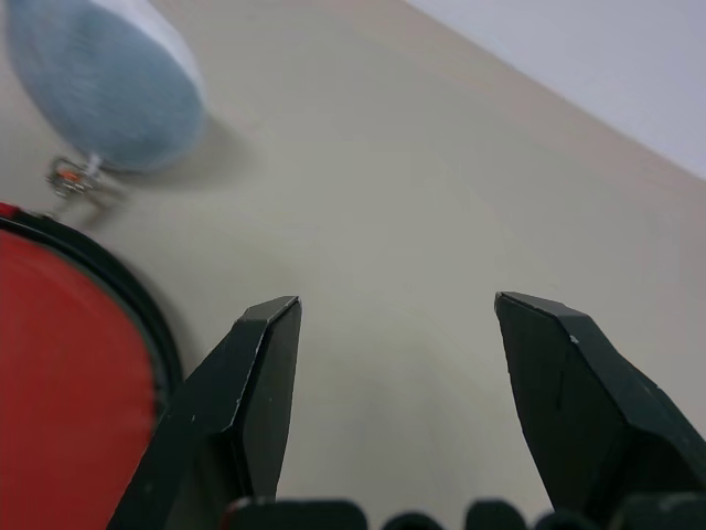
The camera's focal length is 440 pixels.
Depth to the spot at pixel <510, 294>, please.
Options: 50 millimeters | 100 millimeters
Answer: 100 millimeters
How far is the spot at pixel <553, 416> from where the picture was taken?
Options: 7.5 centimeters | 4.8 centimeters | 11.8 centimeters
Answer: 7.5 centimeters
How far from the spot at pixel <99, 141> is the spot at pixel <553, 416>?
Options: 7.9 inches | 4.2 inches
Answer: 7.9 inches
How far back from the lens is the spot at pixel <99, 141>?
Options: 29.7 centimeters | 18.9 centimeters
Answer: 18.9 centimeters
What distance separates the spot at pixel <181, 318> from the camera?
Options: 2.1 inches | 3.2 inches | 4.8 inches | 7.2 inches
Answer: 7.2 inches
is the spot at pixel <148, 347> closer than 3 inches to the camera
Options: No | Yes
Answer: No
